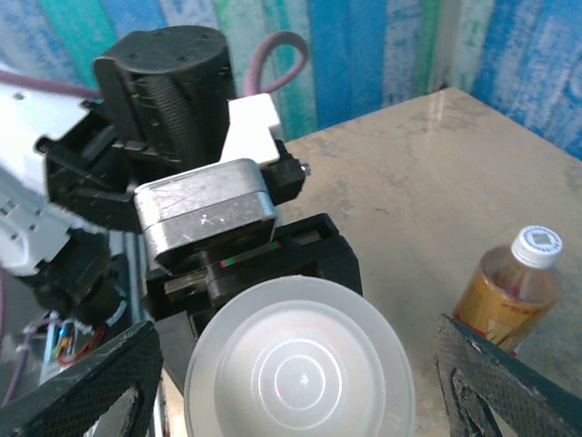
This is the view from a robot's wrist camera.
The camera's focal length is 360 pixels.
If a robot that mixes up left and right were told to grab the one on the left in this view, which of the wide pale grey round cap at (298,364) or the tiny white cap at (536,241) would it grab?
The tiny white cap.

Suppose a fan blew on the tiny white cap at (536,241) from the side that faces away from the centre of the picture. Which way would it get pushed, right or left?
Left.

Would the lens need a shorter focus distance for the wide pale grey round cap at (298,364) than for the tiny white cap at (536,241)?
Yes.

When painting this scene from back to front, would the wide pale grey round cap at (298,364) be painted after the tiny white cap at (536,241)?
Yes.

